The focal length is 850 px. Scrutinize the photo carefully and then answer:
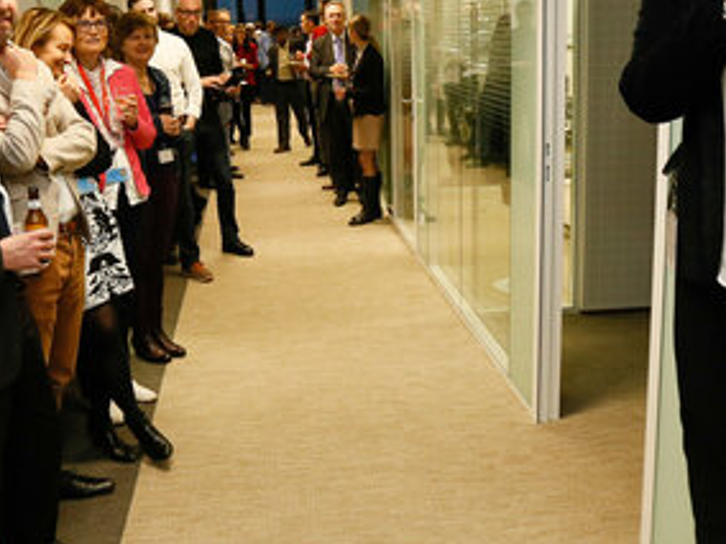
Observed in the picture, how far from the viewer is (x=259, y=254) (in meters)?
6.87

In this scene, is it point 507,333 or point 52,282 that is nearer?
point 52,282

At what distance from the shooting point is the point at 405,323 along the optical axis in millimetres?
5338

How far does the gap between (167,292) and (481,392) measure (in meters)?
2.50

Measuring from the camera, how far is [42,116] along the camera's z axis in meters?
2.56

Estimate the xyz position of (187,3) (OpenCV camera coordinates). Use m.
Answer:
(-1.23, -1.88, 5.72)

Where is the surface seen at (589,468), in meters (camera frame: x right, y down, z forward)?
(0.89, 0.77, 3.56)

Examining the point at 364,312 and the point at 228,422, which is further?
the point at 364,312

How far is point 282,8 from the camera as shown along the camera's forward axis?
25324 millimetres

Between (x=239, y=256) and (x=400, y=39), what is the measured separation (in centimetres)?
231

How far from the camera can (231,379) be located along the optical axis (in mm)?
4456

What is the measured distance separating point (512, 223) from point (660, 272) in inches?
62.7

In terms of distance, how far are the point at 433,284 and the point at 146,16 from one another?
283 centimetres

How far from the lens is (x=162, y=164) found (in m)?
4.28

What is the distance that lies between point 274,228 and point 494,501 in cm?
478

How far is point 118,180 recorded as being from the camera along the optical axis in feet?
11.7

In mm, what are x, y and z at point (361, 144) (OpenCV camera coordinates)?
(-29, -1163, 7525)

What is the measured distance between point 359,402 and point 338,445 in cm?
47

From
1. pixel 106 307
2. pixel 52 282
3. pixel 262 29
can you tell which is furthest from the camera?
pixel 262 29

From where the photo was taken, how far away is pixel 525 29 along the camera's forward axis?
12.4 feet

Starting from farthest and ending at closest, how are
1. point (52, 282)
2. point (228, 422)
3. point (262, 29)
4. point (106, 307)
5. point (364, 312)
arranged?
1. point (262, 29)
2. point (364, 312)
3. point (228, 422)
4. point (106, 307)
5. point (52, 282)

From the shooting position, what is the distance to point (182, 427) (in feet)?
12.9

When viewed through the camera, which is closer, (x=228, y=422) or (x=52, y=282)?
(x=52, y=282)
